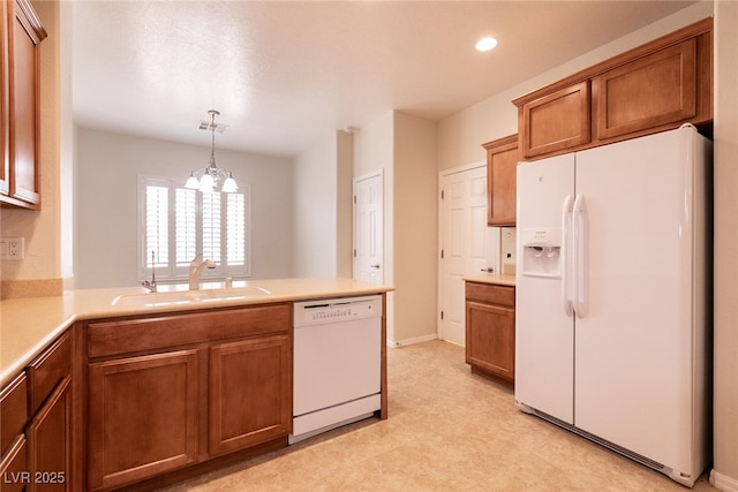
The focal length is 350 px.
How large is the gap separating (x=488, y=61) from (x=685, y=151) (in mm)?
1872

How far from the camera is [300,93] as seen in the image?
3756 millimetres

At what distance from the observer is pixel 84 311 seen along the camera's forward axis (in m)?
1.51

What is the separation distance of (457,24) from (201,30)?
6.26ft

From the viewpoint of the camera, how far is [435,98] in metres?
3.84

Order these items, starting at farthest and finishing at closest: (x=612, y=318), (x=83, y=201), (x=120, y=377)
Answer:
1. (x=83, y=201)
2. (x=612, y=318)
3. (x=120, y=377)

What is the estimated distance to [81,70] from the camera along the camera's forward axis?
322 centimetres

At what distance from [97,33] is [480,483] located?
13.0 feet

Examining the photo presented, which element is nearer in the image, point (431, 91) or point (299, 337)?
point (299, 337)

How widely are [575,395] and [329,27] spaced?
10.00 ft

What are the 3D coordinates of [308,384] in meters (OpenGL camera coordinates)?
(-0.36, -0.83, -2.08)

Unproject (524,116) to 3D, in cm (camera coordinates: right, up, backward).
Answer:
(117, 97, -262)

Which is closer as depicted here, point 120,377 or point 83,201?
point 120,377

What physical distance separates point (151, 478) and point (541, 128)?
10.3 feet

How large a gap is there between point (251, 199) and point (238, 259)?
1087 mm

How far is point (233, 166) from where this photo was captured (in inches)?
237

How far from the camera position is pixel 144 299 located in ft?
6.64

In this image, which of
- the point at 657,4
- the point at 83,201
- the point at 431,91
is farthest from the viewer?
the point at 83,201

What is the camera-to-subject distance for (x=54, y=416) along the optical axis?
1252 millimetres

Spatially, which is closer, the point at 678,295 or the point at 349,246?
the point at 678,295

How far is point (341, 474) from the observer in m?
1.84

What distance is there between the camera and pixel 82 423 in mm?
1503

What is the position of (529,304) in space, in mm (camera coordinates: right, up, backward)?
(1121, -410, -2426)
